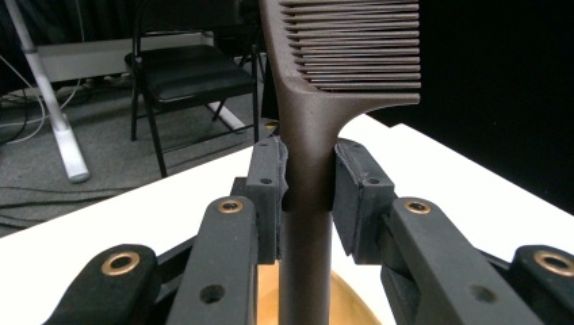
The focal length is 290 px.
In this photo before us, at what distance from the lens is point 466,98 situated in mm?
960

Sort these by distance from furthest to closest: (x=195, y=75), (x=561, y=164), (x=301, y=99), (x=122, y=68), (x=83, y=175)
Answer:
(x=122, y=68), (x=83, y=175), (x=195, y=75), (x=561, y=164), (x=301, y=99)

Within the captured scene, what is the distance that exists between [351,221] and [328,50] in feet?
0.19

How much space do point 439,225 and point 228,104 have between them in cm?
175.9

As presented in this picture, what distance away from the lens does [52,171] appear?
1.20 meters

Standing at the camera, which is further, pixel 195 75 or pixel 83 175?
pixel 83 175

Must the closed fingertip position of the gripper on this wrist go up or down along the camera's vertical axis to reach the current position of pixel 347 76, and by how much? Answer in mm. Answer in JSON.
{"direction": "up", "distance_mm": 31}

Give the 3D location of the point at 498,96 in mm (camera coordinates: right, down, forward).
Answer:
(642, -200, 884)

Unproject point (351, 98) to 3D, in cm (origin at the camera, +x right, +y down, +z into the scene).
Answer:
(2.1, -2.1, 9.7)

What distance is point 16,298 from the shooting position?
0.24 m

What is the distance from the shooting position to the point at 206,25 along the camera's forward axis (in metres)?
0.93

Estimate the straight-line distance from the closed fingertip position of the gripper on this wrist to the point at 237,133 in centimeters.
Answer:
143.8

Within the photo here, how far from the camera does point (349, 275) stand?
27.3cm

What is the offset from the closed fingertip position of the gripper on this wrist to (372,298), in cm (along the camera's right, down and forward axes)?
(6.6, 11.8, 14.7)

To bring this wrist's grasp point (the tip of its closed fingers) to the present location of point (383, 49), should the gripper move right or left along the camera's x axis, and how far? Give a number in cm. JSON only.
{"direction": "right", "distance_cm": 2.2}

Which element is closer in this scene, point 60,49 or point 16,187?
point 16,187

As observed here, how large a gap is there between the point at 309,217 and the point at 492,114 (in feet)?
3.42

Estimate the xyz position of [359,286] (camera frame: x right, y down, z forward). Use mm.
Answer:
(65, 112, 266)

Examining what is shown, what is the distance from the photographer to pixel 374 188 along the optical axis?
78 mm

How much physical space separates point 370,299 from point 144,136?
1.45m

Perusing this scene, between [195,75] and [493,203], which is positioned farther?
[195,75]

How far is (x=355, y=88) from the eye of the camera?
0.10 metres

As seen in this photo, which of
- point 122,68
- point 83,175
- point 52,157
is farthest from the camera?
point 122,68

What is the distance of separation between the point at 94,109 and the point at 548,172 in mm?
1962

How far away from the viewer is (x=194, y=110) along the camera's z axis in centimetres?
166.3

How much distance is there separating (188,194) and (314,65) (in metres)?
0.29

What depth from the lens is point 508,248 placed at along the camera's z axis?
32.7cm
